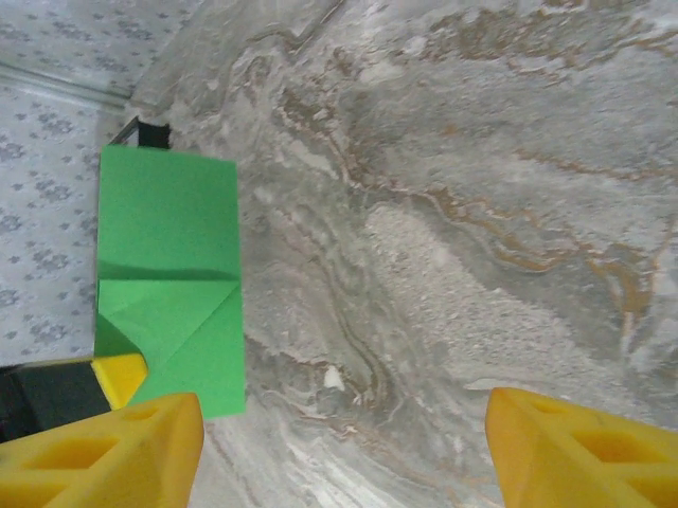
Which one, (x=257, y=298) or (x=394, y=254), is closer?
(x=394, y=254)

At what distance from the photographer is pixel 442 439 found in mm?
237

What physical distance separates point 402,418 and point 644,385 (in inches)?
5.27

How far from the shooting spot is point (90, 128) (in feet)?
2.319

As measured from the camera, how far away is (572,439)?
0.067 metres

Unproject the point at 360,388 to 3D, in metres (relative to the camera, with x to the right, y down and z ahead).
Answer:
(0.014, 0.093, 0.285)

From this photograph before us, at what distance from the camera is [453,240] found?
0.775 feet

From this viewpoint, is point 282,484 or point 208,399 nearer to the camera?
point 208,399

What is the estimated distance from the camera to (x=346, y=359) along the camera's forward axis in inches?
11.64

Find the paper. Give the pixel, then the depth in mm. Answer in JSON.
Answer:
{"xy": [170, 275], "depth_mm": 277}

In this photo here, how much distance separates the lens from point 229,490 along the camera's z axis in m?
0.411

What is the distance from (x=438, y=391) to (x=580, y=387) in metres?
0.078

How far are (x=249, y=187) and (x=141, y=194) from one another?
0.437 feet

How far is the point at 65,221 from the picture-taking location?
0.669 meters

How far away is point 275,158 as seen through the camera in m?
0.370

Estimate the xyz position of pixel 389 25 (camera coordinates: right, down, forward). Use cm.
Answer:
(3.3, -15.4, 27.7)

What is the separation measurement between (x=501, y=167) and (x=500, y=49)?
0.064 meters

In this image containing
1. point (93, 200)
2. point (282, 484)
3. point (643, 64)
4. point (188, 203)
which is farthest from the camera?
point (93, 200)
